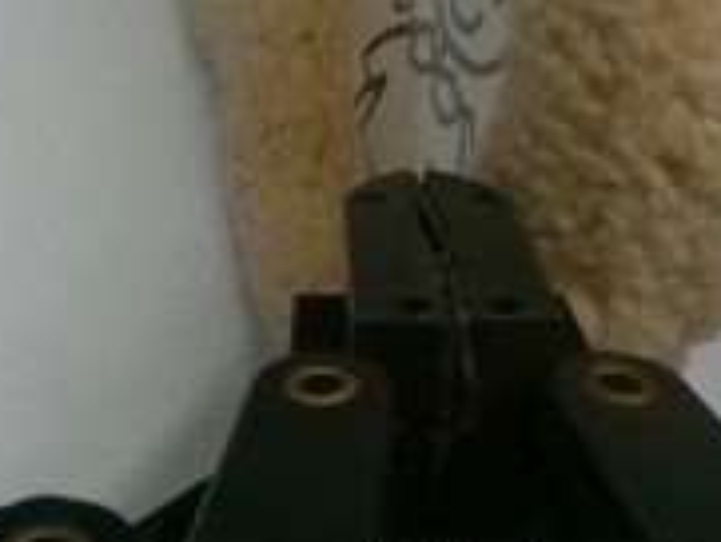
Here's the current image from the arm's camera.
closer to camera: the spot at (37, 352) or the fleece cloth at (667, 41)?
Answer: the fleece cloth at (667, 41)
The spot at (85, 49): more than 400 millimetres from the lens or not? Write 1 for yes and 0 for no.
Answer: 0
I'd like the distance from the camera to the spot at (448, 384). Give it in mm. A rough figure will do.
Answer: approximately 83 millimetres
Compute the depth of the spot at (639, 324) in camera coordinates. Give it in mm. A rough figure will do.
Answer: approximately 111 millimetres
